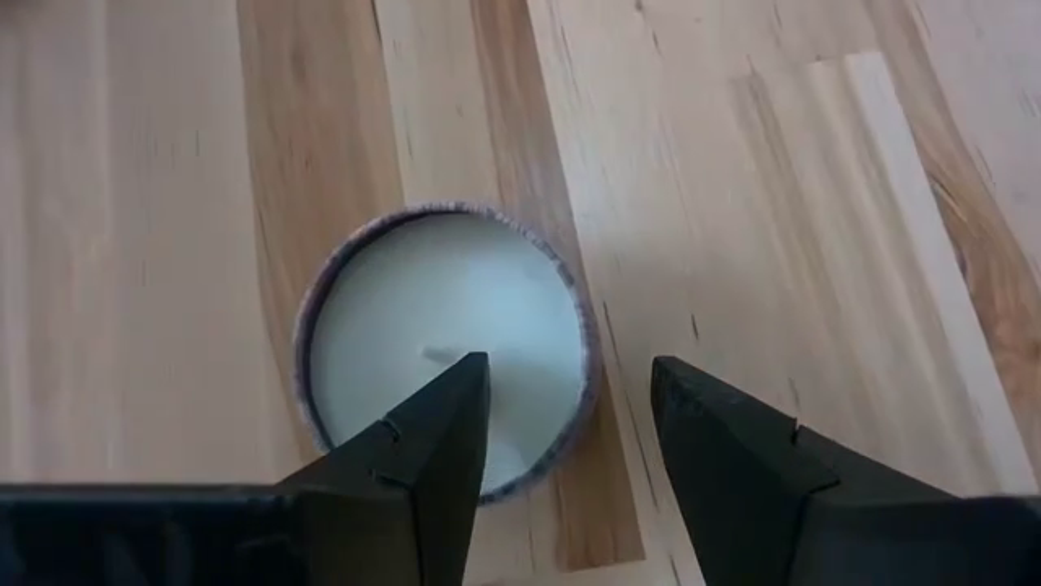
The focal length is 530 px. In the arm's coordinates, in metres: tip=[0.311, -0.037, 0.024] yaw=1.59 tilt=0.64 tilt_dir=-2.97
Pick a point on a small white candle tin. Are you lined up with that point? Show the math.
Small white candle tin: at (439, 341)
Where the gripper would land if it went straight down: (573, 390)
Gap right in the picture ~ -0.027 m
Gap up in the picture ~ 0.010 m
Picture right, in the arm's axes = (cos(yaw), sin(yaw)) = (cos(1.59), sin(1.59)) = (-0.019, 1.000)
Picture up, in the arm's axes = (-sin(yaw), cos(yaw)) = (-1.000, -0.019)
Move = gap right * picture right + gap up * picture up = -0.027 * (-0.019, 1.000) + 0.010 * (-1.000, -0.019) = (-0.009, -0.027) m
New position = tip + move = (0.311, -0.037) + (-0.009, -0.027) = (0.302, -0.064) m
Distance to move = sqrt((-0.009)**2 + (-0.027)**2) = 0.028 m
Lined up (within 0.02 m)? 0.028 >= 0.02, so no
